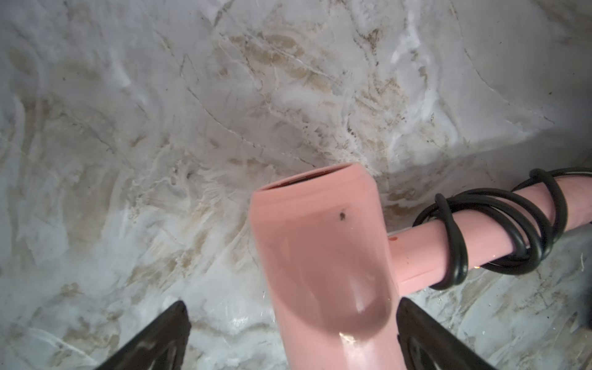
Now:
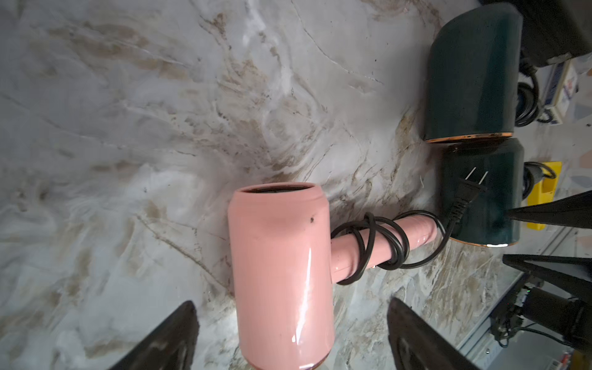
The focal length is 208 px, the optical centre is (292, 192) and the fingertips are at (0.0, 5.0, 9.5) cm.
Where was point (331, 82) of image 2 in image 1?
[482, 112]
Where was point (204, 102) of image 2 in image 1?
[338, 115]
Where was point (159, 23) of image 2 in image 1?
[317, 36]
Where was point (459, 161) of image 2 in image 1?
out of view
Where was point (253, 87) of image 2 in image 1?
[390, 107]
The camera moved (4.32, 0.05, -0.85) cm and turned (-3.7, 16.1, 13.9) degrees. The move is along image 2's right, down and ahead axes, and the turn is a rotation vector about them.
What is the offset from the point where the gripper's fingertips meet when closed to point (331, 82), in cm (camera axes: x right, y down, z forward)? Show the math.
Same point in image 1: (482, 112)
Lens distortion: small
Corrected for the turn = (482, 112) rotated by (3.7, -16.1, -13.9) degrees = (378, 80)
Parallax in x = 378 − 331 = 47 px
Pixels from centre = 378 − 292 = 86 px
Depth = (focal length × move right − pixels from centre × move ahead) ÷ parallax = (208 × 4.32 − 86 × (-0.85)) ÷ 47 = (898.56 − (-73.1)) ÷ 47 = 971.66 ÷ 47 = 20.7 cm
Right of the camera ≈ 3.9 cm
Down from the camera ≈ -10.3 cm
From the fingertips = (right, down, depth) − fingertips = (3.9, -10.3, 20.7) − (0.0, 5.0, 9.5) = (3.9, -15.3, 11.2) cm
If I closed now, would that point be between the fingertips? no
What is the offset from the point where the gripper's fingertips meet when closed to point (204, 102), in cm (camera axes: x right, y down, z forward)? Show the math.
Same point in image 1: (338, 115)
Lens distortion: small
Corrected for the turn = (338, 115) rotated by (3.7, -16.1, -13.9) degrees = (258, 98)
Parallax in x = 258 − 204 = 54 px
Pixels from centre = 258 − 292 = -34 px
Depth = (focal length × move right − pixels from centre × move ahead) ÷ parallax = (208 × 4.32 − (-34) × (-0.85)) ÷ 54 = (898.56 − 28.9) ÷ 54 = 869.66 ÷ 54 = 16.1 cm
Right of the camera ≈ -6.8 cm
Down from the camera ≈ -6.6 cm
From the fingertips = (right, down, depth) − fingertips = (-6.8, -6.6, 16.1) − (0.0, 5.0, 9.5) = (-6.8, -11.6, 6.6) cm
If I closed now, would that point be between the fingertips? no
